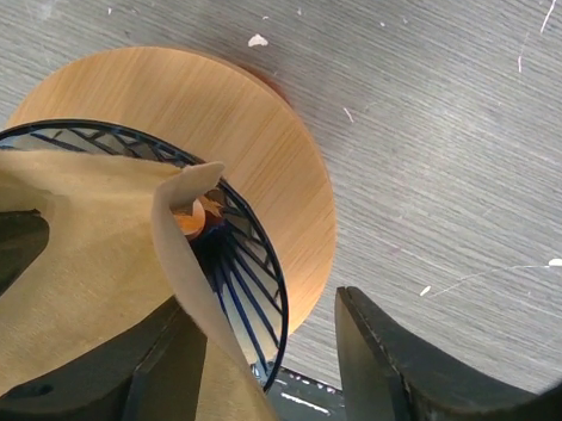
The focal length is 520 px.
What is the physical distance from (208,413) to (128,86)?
0.326 ft

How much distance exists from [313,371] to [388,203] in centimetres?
13.3

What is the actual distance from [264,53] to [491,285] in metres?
0.201

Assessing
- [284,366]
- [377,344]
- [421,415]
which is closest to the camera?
[421,415]

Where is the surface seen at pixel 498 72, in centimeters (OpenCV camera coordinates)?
(11.9, -7.5, 28.5)

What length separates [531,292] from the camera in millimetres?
328

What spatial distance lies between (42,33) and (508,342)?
0.347m

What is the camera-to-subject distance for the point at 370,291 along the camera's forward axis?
335mm

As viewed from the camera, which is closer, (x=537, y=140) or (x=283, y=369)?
(x=537, y=140)

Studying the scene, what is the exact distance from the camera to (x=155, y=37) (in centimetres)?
29.1

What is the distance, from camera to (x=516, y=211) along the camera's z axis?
311 millimetres

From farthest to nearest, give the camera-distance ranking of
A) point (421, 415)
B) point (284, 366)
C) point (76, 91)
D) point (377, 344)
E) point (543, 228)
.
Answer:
point (284, 366) → point (543, 228) → point (76, 91) → point (377, 344) → point (421, 415)

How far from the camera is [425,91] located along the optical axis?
11.45 inches

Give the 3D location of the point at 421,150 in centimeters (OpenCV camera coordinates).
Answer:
(8.2, -3.4, 30.2)

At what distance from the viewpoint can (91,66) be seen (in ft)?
0.522

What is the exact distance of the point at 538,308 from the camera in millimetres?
332

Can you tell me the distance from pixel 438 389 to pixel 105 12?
0.281 m

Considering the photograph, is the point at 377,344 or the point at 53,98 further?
the point at 53,98

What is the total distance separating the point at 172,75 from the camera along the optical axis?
15.8 cm

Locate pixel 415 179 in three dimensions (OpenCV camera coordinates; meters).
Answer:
(0.080, -0.018, 0.308)

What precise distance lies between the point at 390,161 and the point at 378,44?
0.066 m

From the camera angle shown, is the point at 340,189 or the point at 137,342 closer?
the point at 137,342

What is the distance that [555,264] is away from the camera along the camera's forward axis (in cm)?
32.1
